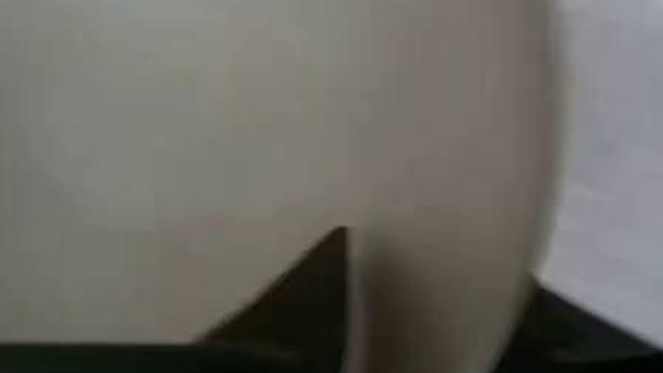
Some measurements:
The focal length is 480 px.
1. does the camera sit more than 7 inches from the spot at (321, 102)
No
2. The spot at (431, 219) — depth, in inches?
3.8 inches
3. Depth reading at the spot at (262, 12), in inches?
4.4 inches
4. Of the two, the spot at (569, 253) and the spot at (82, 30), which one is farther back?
The spot at (569, 253)
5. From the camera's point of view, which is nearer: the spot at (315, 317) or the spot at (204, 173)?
The spot at (315, 317)
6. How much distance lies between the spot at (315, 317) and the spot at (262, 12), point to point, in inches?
2.9 inches
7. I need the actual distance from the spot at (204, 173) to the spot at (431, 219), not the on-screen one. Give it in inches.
2.2 inches
